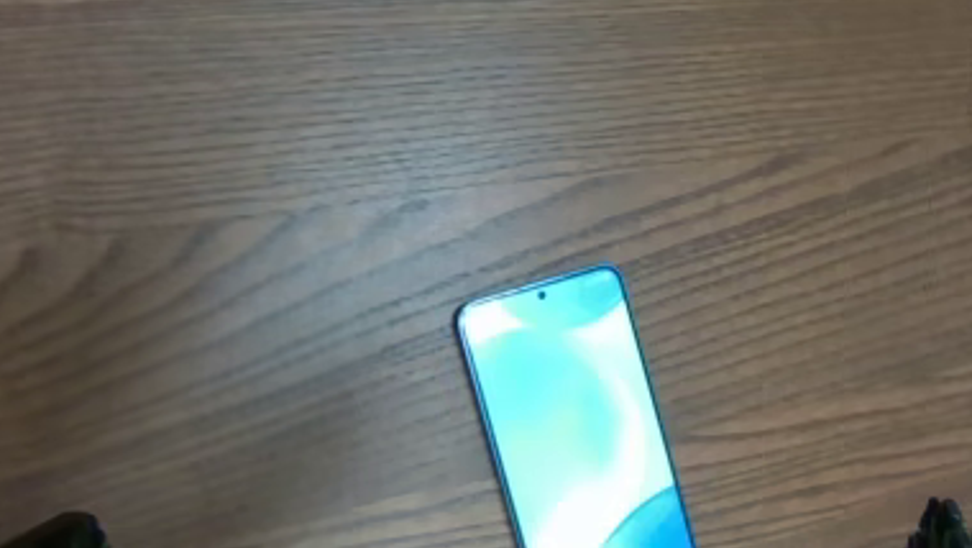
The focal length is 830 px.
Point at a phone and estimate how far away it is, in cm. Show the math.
Pixel: (548, 334)
Endpoints: (501, 488), (666, 443)
Size in pixels = sqrt((666 - 501)^2 + (488 - 443)^2) = 171 px
Real size: about 7.5 cm
Distance = focal length * real size / size in pixels = 830 * 7.5 / 171 = 36.4 cm
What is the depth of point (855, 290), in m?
0.410
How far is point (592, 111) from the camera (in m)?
0.375
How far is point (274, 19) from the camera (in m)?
0.337
